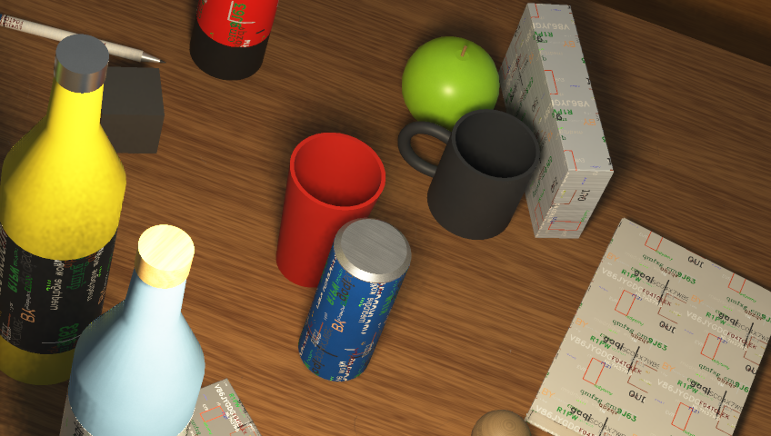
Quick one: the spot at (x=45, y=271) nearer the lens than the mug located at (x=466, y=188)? yep
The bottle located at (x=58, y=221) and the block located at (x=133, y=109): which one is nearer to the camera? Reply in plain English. Of the bottle located at (x=58, y=221) and the block located at (x=133, y=109), the lower depth value goes to the bottle.
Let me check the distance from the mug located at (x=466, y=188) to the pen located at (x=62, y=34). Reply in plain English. Straight-line distance, the mug located at (x=466, y=188) to the pen located at (x=62, y=34): 0.34 meters.
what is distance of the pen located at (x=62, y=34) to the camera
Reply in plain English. From the viewpoint of this photo, the pen located at (x=62, y=34) is 1.44 meters away.
